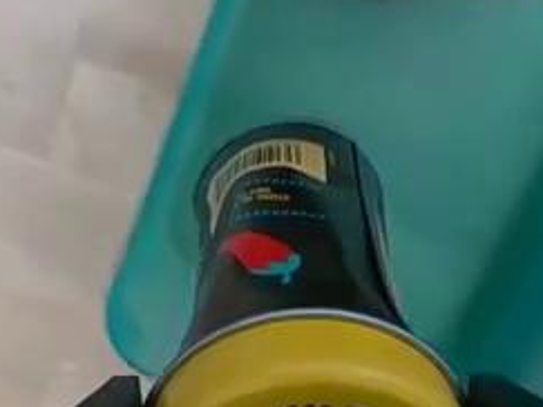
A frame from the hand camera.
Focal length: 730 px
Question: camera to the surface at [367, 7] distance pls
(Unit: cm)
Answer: 22.5 centimetres.

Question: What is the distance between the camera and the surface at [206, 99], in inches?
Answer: 8.9 inches.

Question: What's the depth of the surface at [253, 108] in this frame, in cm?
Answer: 23.0 centimetres.

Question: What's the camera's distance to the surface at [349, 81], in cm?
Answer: 23.0 centimetres.

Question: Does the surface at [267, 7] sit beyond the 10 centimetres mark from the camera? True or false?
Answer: True.

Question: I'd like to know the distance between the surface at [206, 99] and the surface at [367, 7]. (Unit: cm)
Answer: 5.5 centimetres.

